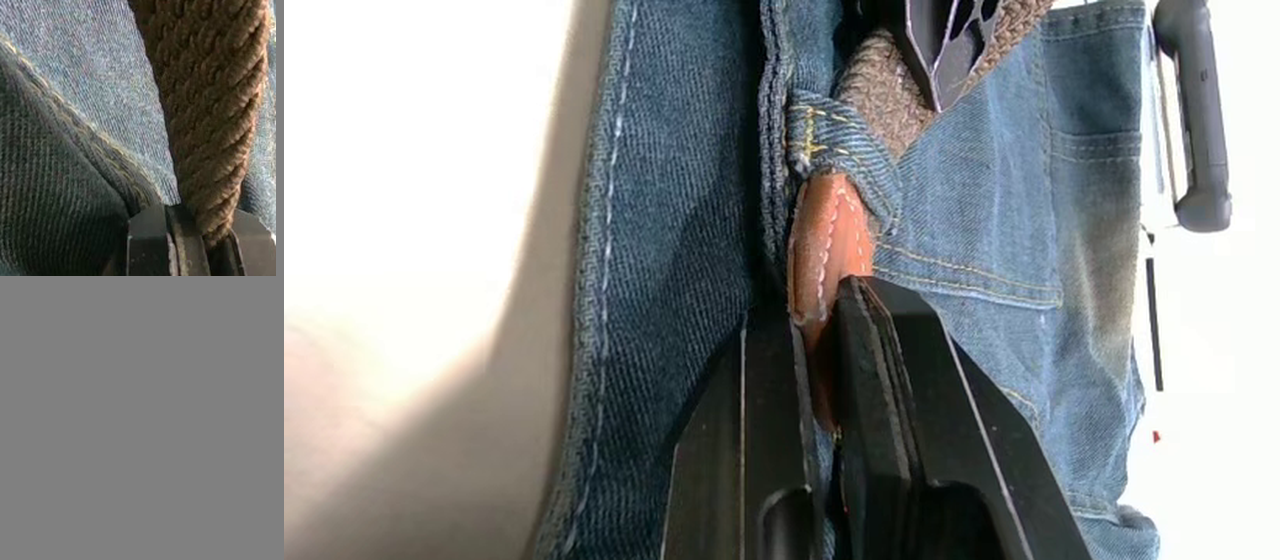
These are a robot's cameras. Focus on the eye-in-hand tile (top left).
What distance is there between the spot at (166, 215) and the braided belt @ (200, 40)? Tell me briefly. About 3.1 cm.
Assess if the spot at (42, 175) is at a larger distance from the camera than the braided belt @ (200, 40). Yes.
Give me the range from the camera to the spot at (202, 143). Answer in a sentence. I'd estimate 7.4 cm.
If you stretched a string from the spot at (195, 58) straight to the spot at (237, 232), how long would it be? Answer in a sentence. That's roughly 2.8 cm.
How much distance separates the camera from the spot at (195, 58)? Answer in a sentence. Its depth is about 7.0 cm.
